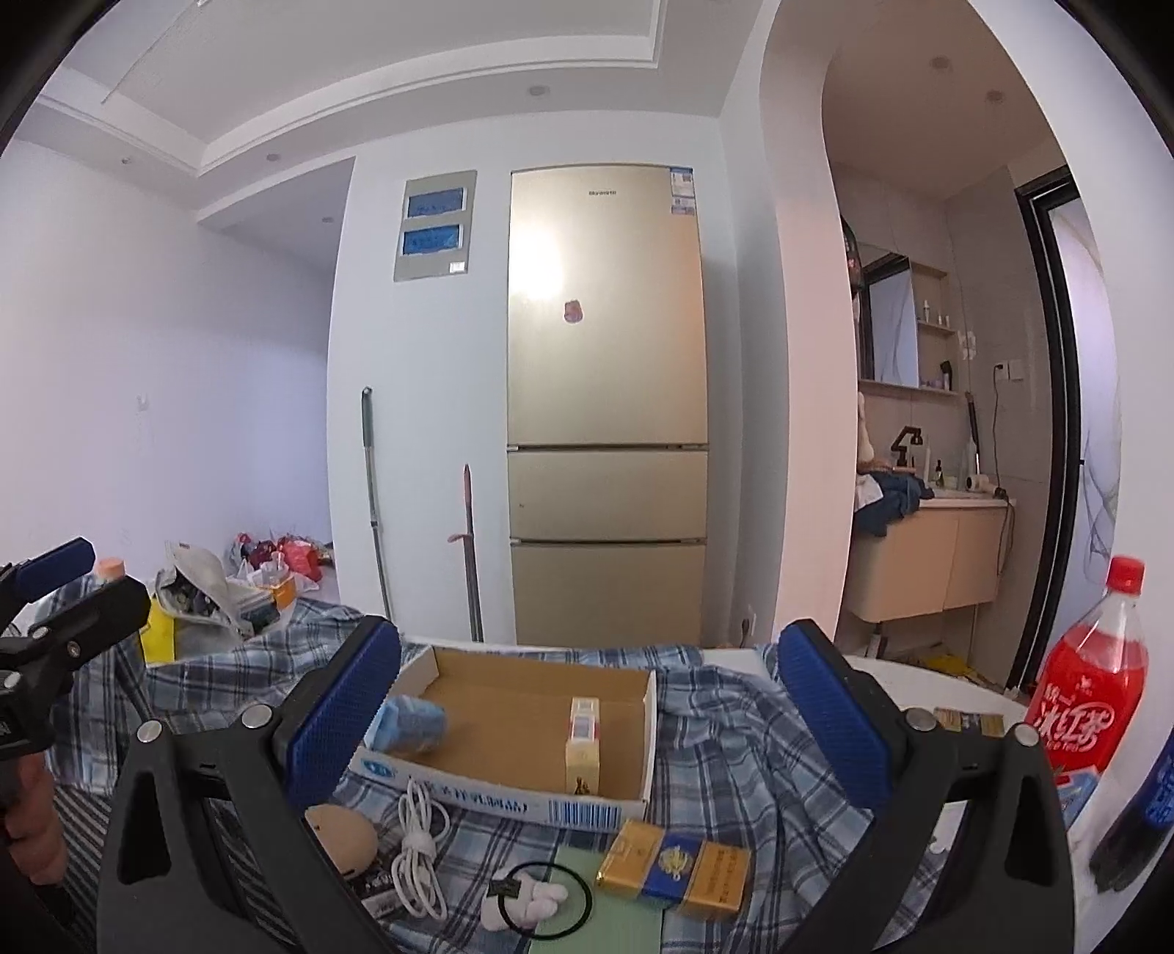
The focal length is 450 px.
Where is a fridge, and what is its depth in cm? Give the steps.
Pixel: (609, 428)
Edges: (508, 406), (706, 406)
Size in pixels = 706 - 508 = 198 px
True size ≈ 51.4 cm
Distance from the camera = focal length * true size / size in pixels = 450 * 51.4 / 198 = 116.8 cm
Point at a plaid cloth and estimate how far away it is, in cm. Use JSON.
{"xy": [743, 773], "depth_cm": 29.9}
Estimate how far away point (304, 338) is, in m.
2.953
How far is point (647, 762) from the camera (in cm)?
28.8
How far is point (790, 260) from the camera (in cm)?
112.3
